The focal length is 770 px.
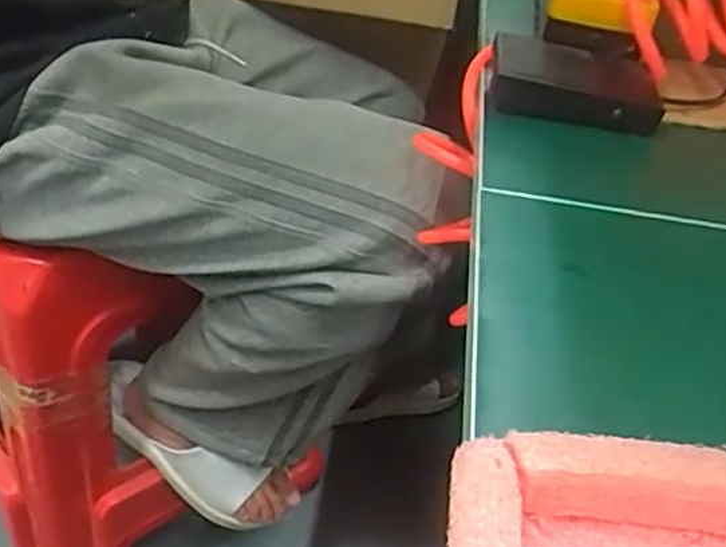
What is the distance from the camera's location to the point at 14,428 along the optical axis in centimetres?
78.6

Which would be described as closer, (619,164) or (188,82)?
(619,164)

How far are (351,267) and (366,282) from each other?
0.02 meters

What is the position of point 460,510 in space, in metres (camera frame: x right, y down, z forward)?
(0.027, 0.065, 0.214)

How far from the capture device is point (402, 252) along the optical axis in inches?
23.17

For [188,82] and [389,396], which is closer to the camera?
[188,82]

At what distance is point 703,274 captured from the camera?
43.3 cm

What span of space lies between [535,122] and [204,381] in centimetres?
46.6

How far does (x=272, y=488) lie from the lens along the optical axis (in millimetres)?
904

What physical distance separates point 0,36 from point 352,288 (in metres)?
0.34

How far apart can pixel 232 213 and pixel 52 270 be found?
21.6 cm

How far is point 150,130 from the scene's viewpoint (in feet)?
1.93

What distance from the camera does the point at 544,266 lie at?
459mm

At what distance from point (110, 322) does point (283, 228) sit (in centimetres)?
26.4

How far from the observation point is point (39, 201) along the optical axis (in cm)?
62.9

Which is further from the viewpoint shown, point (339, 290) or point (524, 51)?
point (339, 290)

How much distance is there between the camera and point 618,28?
50.4 cm

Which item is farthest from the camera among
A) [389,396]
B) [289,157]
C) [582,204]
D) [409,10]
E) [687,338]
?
[389,396]

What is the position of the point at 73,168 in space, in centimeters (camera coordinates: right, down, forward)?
(-22.9, -8.3, 61.0)

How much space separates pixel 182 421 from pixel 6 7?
0.45m

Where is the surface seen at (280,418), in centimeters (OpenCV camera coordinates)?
(-8.7, 15.4, 81.7)

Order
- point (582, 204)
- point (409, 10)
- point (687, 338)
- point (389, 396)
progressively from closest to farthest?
point (582, 204) → point (687, 338) → point (409, 10) → point (389, 396)

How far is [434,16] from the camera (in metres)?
0.85
